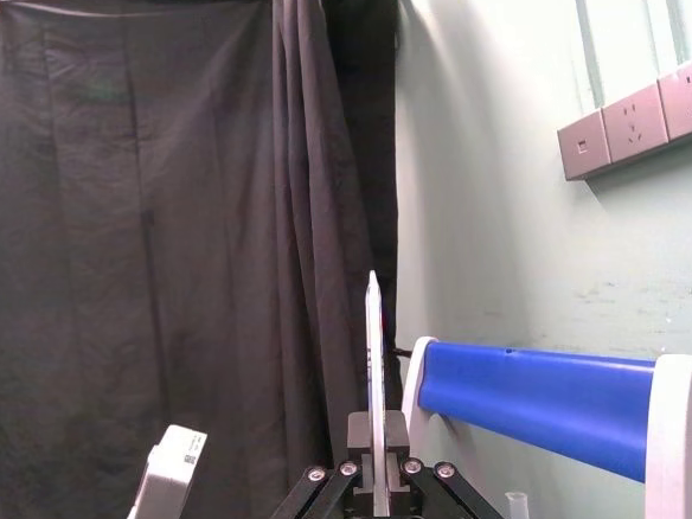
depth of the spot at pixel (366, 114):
123.0 centimetres
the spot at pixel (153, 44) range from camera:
119.1 centimetres
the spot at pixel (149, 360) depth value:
110.7 centimetres
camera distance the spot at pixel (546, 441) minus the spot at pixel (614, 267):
-38.7 centimetres
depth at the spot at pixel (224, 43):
120.9 centimetres
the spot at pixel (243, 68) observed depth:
121.0 centimetres
